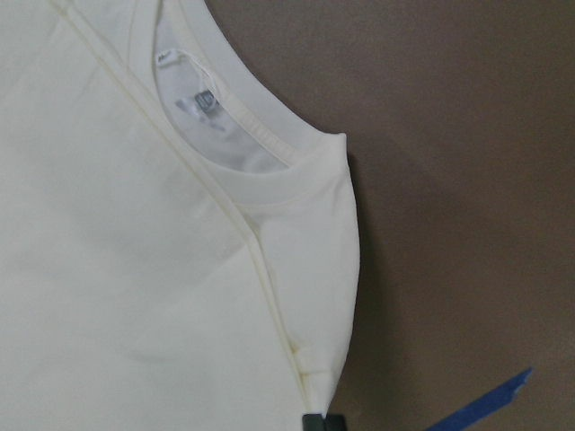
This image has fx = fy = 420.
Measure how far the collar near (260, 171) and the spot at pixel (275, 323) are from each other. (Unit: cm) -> about 9.2 cm
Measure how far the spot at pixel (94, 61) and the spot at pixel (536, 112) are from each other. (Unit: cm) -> about 29.2 cm
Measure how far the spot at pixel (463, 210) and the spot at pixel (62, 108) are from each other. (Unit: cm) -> about 28.9 cm
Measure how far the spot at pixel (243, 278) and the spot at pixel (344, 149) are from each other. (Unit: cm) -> about 9.7 cm
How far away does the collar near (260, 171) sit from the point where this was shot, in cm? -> about 25.2 cm
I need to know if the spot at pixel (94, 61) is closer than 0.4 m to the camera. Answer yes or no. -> yes
